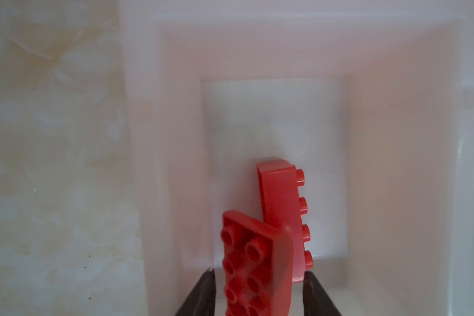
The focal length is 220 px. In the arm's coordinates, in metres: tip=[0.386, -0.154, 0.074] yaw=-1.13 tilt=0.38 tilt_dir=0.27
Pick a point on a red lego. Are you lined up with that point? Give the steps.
Red lego: pixel (254, 280)
Spot straight below the gripper: (256, 273)
Offset right in the image ≈ -0.001 m
Offset up in the image ≈ -0.004 m
Image right, in the arm's axes = (cos(yaw), sin(yaw)) = (cos(-1.13), sin(-1.13)) = (0.427, -0.904)
Image up, in the arm's axes = (-sin(yaw), cos(yaw)) = (0.904, 0.427)
Move = offset right × image right + offset up × image up = -0.001 × (0.427, -0.904) + (-0.004) × (0.904, 0.427) = (-0.004, -0.001) m
New position = tip + move = (0.386, -0.154) + (-0.004, -0.001) = (0.382, -0.155) m
Distance to move = √((-0.004)² + (-0.001)²) = 0.004 m
Lined up (within 0.02 m)? 0.004 < 0.02, so yes
